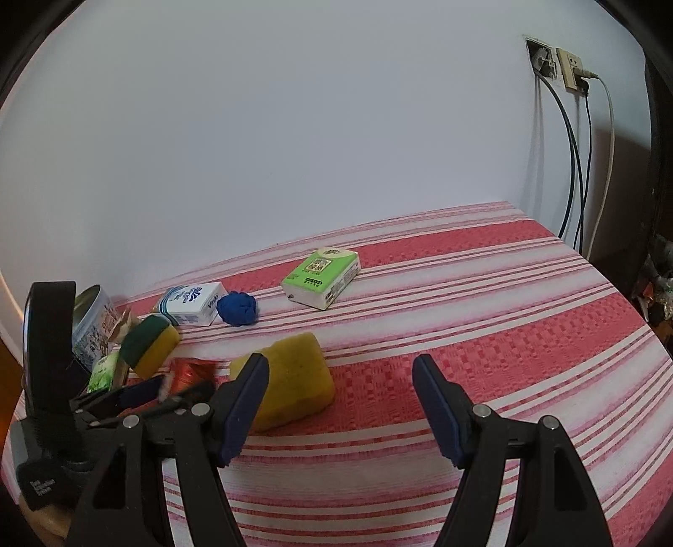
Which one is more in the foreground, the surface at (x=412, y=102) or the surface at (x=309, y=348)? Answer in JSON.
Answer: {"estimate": "surface at (x=309, y=348)"}
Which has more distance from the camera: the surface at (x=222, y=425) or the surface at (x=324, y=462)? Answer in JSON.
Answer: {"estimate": "surface at (x=324, y=462)"}
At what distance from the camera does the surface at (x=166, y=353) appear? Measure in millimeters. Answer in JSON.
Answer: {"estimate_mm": 243}
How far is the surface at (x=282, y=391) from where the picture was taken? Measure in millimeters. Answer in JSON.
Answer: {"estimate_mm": 155}
